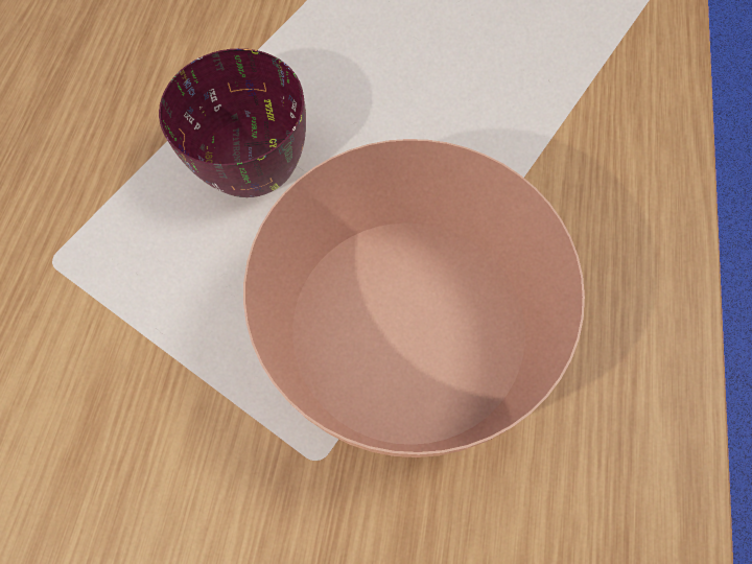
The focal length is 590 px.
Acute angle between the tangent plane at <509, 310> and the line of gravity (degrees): 90
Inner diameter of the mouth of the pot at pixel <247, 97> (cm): 10.5
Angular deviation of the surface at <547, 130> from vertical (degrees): 90
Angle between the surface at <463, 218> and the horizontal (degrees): 74
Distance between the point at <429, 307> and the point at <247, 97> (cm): 23.7
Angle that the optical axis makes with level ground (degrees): 67
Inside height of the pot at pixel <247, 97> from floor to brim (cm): 6.5
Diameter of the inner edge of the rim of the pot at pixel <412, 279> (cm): 20.2
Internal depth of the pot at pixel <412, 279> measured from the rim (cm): 8.7
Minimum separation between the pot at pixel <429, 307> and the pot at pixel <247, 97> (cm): 4.4
